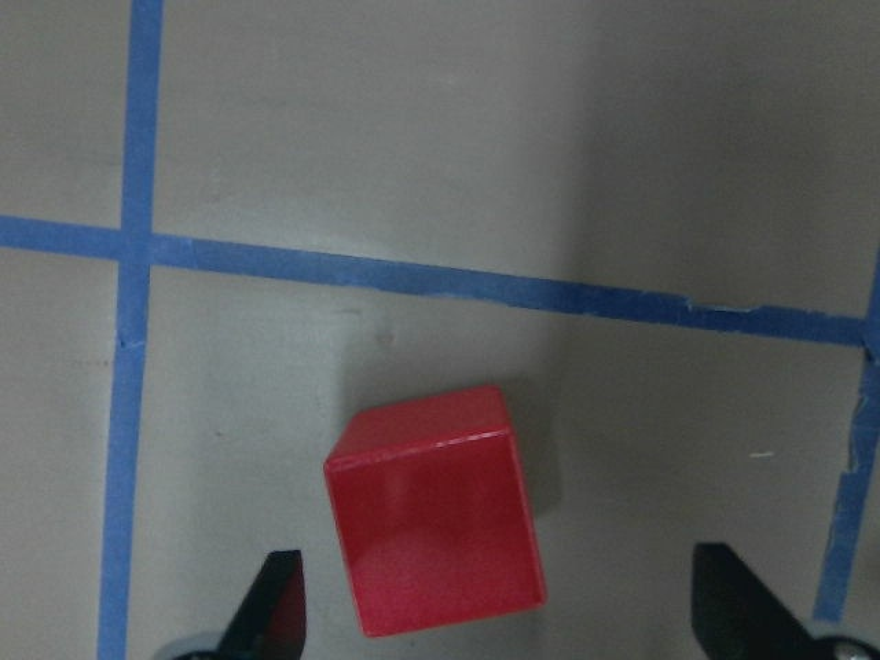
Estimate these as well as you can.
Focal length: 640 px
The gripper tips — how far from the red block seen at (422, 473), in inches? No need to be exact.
1 inch

